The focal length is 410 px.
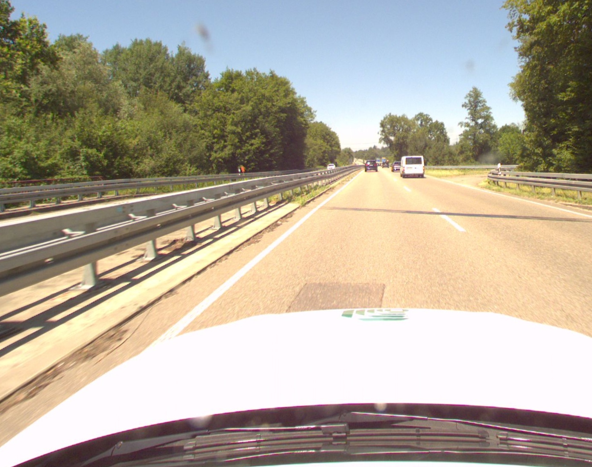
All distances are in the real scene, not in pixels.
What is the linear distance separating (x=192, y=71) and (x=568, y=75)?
186ft

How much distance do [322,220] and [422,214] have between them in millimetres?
2784

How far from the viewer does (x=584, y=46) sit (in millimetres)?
14046

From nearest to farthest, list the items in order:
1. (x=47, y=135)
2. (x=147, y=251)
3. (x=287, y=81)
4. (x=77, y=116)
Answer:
(x=147, y=251) → (x=47, y=135) → (x=77, y=116) → (x=287, y=81)

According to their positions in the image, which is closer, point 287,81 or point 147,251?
point 147,251

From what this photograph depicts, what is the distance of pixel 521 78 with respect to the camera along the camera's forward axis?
21425 mm

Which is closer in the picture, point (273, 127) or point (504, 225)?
point (504, 225)

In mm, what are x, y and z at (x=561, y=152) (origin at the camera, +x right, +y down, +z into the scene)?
(12196, -3488, 16932)

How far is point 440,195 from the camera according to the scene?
17149 mm

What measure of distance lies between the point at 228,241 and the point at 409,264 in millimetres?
3526

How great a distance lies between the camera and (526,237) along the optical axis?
23.9 ft

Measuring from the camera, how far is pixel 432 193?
18092 mm

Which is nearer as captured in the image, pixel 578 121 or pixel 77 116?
pixel 578 121

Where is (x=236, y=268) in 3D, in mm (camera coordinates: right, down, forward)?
(-786, 448, 6349)

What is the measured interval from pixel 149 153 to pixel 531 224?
2928 centimetres

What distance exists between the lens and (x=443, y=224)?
30.1 feet

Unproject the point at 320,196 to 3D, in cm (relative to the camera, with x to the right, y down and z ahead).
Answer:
(114, -160, 1823)

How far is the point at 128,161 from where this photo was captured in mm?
28485

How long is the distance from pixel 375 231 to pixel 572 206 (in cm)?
737

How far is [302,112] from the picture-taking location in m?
77.8

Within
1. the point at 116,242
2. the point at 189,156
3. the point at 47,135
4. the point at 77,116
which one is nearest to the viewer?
the point at 116,242

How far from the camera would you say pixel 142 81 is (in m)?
57.9

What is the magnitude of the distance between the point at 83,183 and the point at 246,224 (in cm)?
1576
